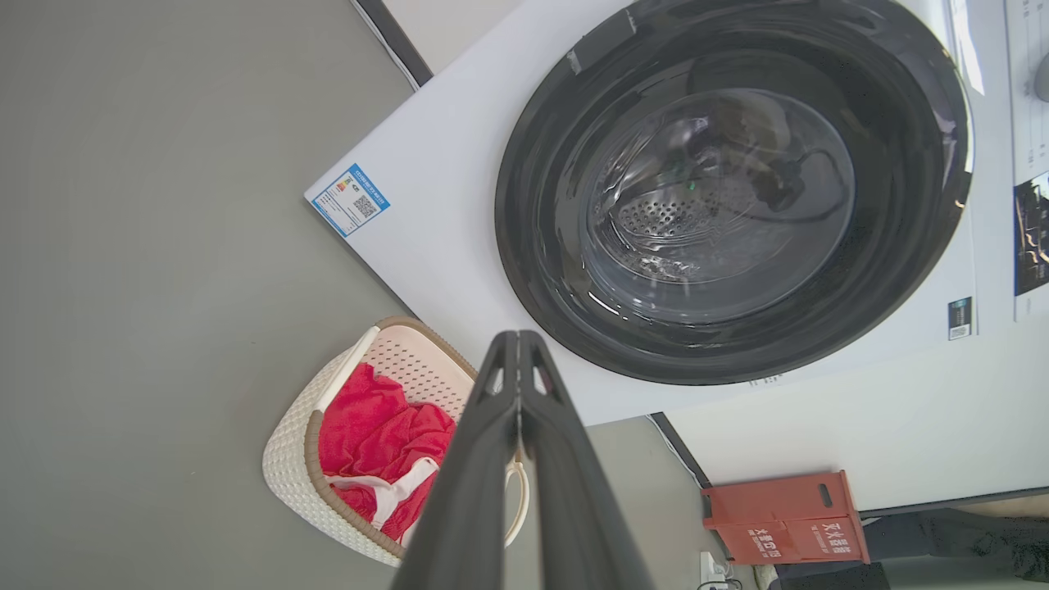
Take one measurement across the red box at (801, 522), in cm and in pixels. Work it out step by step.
Physical size ≈ 54.5 cm
Edges: (719, 533), (857, 516)
Size in the image = √((857 − 719)² + (533 − 516)²) = 139 px
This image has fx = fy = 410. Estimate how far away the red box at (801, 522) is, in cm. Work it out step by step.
Distance from the camera = focal length × physical size ÷ size in the image = 410 × 54.5 ÷ 139 = 160.8 cm
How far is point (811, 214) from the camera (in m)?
0.473
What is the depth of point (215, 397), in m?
0.435
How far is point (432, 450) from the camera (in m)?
0.542
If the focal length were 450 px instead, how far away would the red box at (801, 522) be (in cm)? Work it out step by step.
Distance from the camera = focal length × physical size ÷ size in the image = 450 × 54.5 ÷ 139 = 176.4 cm
